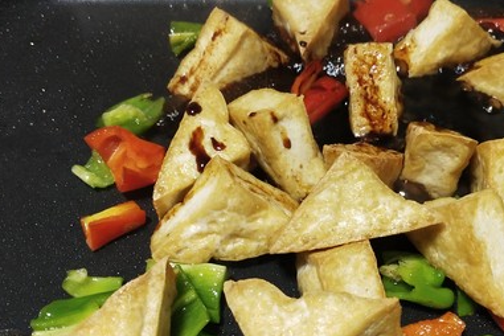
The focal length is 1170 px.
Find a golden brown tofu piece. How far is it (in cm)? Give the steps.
Pixel: (349, 210)
Edges: (277, 233), (433, 210)
Size in pixels = sqrt((433 - 277)^2 + (233 - 210)^2) = 158 px
Actual size: about 6.8 cm
Depth = focal length * actual size / size in pixels = 1170 * 6.8 / 158 = 50.4 cm
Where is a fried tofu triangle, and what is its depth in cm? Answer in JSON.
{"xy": [310, 335], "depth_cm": 46.3}
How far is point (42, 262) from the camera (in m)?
0.531
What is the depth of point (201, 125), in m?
0.538
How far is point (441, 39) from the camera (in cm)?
58.6
